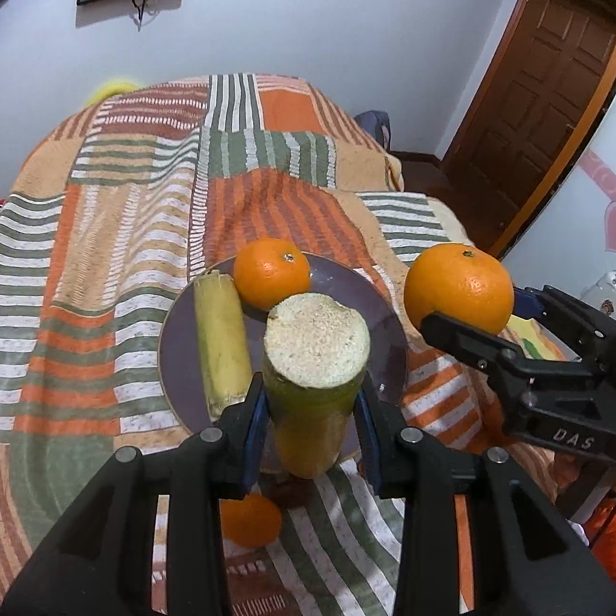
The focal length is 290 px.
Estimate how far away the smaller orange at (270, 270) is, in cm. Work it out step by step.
Real size: about 6.0 cm
Endpoints: (236, 289), (303, 254)
Size in pixels = sqrt((303 - 236)^2 + (289 - 254)^2) = 76 px
Depth = focal length * real size / size in pixels = 290 * 6.0 / 76 = 22.9 cm
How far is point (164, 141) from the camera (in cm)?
34.3
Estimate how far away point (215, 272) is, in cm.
21.7
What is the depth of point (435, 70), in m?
1.236
